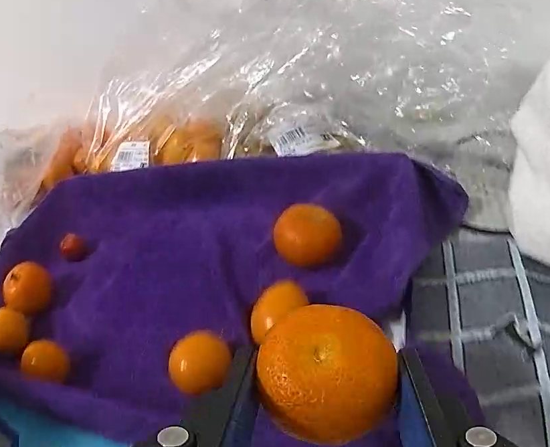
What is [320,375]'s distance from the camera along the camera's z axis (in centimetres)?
9.7

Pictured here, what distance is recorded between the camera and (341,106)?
336 millimetres

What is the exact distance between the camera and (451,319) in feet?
0.668

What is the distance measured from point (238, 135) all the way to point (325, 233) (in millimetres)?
160

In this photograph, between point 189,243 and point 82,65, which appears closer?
point 189,243

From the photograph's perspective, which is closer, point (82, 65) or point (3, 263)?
point (3, 263)

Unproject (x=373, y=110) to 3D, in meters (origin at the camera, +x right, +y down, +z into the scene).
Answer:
(0.082, -0.098, 0.340)

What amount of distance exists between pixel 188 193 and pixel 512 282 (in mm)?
247

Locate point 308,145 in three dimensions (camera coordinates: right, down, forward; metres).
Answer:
(0.027, -0.063, 0.329)

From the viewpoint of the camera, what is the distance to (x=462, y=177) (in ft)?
0.985

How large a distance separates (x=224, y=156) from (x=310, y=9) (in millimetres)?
164

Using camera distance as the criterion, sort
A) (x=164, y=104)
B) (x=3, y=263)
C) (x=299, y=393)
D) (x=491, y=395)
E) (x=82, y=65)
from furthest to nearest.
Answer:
(x=82, y=65), (x=164, y=104), (x=3, y=263), (x=491, y=395), (x=299, y=393)

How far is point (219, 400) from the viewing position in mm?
90

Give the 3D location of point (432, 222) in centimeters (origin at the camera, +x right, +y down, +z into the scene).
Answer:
(9.9, -0.1, 24.8)

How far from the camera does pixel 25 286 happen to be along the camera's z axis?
0.263 m

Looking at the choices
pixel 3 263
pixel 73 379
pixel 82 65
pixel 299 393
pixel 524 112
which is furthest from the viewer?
pixel 82 65

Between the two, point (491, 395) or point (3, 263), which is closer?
point (491, 395)

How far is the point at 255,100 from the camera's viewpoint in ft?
1.245

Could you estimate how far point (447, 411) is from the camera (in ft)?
0.260

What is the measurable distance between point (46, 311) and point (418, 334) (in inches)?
10.39

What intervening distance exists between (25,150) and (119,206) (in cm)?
20.1

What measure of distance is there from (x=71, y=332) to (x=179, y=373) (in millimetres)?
117

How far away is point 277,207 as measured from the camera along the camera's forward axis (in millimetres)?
302
